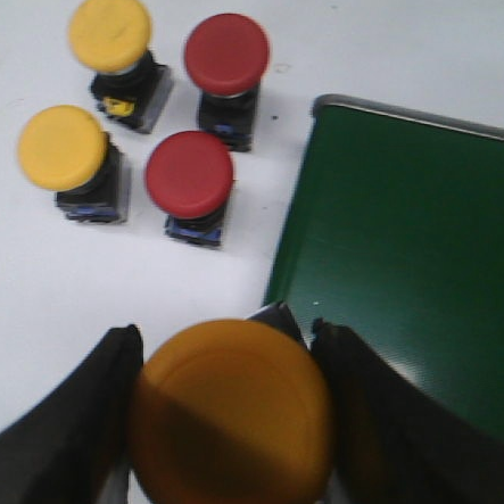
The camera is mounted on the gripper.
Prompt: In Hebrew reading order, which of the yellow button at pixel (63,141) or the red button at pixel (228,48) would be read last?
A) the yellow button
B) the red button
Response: A)

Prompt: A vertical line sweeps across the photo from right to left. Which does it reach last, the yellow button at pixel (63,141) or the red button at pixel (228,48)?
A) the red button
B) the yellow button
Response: B)

